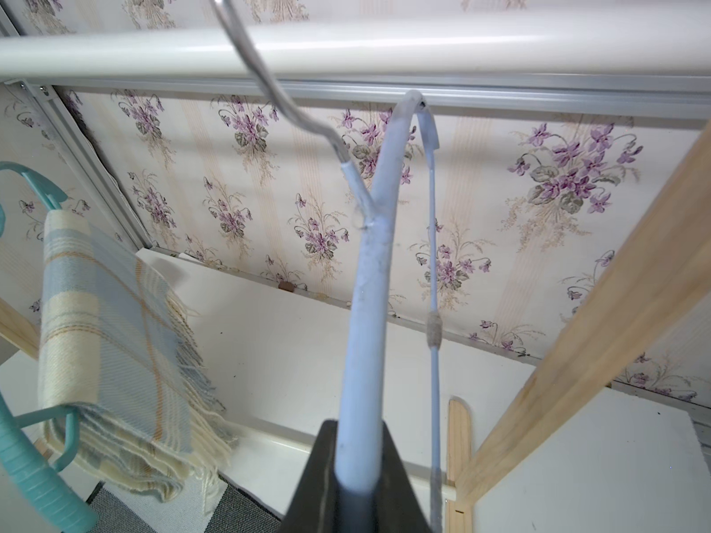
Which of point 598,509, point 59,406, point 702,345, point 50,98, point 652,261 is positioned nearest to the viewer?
point 652,261

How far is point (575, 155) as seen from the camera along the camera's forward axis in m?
0.33

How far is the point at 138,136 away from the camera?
0.57 m

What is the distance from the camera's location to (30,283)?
0.59 meters

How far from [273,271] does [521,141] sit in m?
0.51

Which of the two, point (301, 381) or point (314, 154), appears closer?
point (314, 154)

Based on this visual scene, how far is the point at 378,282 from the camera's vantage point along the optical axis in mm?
84

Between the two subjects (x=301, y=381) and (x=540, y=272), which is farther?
(x=301, y=381)

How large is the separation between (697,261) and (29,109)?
885mm

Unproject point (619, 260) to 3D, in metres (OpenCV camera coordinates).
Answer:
(0.104, -0.002, 0.120)

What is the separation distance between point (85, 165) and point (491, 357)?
34.74 inches

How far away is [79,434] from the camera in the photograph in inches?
8.91

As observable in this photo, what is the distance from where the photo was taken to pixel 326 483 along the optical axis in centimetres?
6.9

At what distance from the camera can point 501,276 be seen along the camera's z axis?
463 mm

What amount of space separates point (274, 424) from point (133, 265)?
0.28 meters

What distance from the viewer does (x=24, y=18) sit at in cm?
47.7

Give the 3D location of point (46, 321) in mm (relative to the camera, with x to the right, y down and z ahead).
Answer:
(-254, 42, 239)

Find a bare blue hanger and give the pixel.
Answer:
(372, 276)
